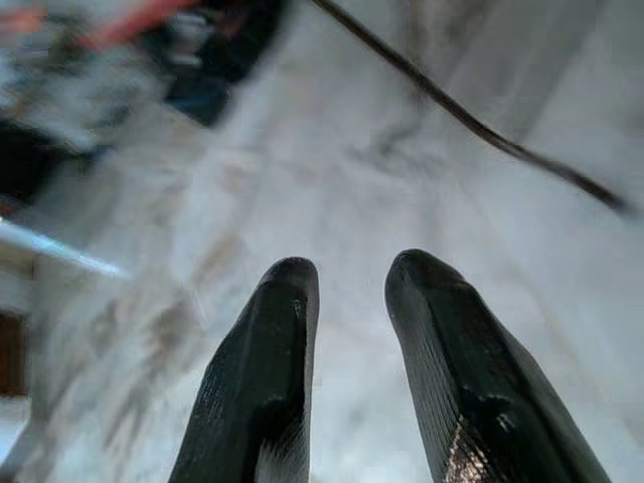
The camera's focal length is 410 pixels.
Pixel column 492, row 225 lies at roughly 90 cm from the camera.
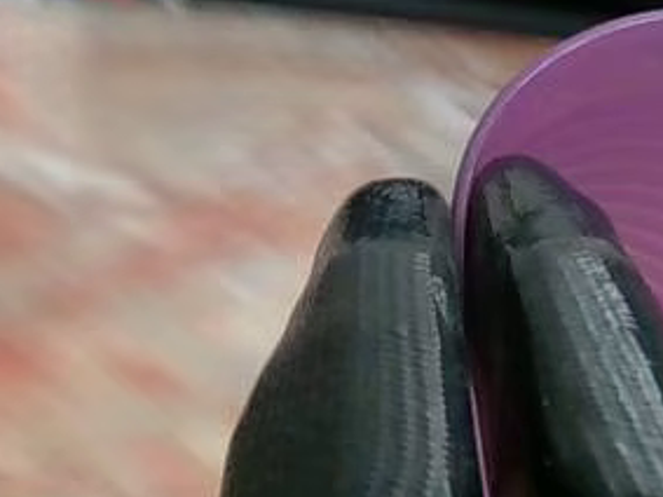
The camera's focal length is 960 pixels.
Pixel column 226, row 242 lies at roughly 48 cm from the camera.
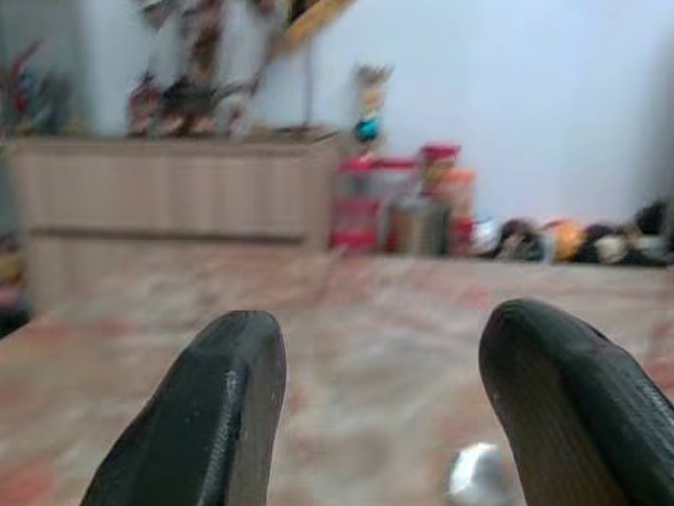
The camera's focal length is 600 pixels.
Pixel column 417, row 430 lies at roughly 45 cm from the camera.
